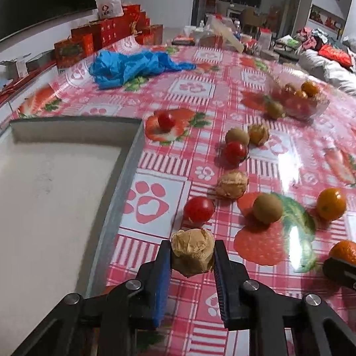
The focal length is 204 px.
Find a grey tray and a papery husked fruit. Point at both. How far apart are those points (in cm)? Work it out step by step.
Grey tray: at (36, 199), depth ≈ 16.5 cm
Papery husked fruit: at (192, 252), depth ≈ 10.5 cm
Offset in the image plane ≈ 16.3 cm
Depth offset = 16.5 − 10.5 = 6.0 cm
Distance = √(offset in the image plane² + depth offset²) = √(16.3² + 6.0²) = 17.4 cm
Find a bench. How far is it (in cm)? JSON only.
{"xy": [307, 166], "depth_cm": 23.2}
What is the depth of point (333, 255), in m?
0.14
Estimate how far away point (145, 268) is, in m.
0.10
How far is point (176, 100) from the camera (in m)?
0.29
